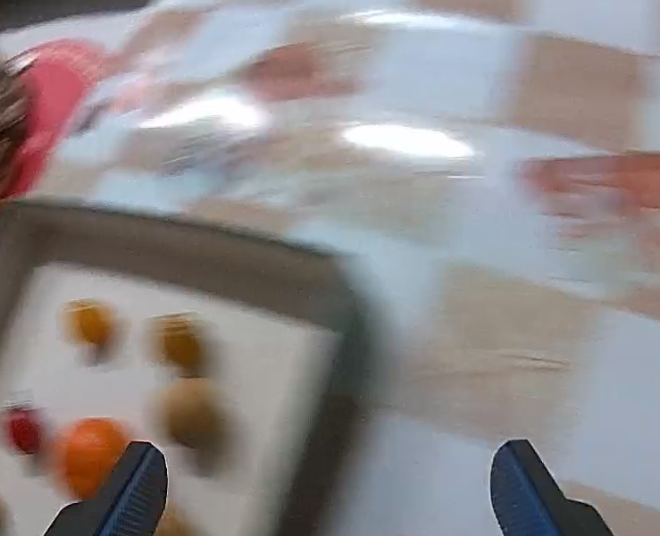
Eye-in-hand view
Is it the point at [21, 222] or the point at [385, 438] that's closer to the camera? The point at [385, 438].
Estimate the real-world distance between the point at [552, 92] and the point at [385, 438]. In centimetres, please. Roughly 16.4 centimeters.
Measure the straight-line distance from the point at [13, 202] to the point at [177, 463]. In centimetres, please. Roughly 17.1 centimeters.
Is the point at [171, 315] or the point at [13, 202] the nearer one? The point at [171, 315].
Which is at less depth: the point at [389, 467] or the point at [552, 92]? The point at [389, 467].
